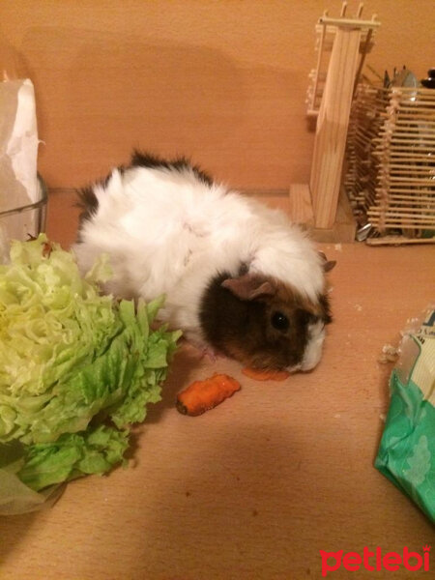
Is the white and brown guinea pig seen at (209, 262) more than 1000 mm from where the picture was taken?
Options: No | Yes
No
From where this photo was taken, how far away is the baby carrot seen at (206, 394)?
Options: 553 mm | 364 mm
553 mm
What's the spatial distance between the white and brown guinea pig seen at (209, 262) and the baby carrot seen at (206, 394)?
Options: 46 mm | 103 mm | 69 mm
103 mm
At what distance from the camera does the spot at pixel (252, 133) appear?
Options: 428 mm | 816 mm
816 mm
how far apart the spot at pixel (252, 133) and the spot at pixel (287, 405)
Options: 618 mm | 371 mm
371 mm
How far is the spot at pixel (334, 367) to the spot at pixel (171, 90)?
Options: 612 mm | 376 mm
376 mm
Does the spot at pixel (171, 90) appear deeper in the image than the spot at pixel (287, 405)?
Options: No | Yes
Yes
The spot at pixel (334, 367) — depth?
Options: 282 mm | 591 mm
591 mm
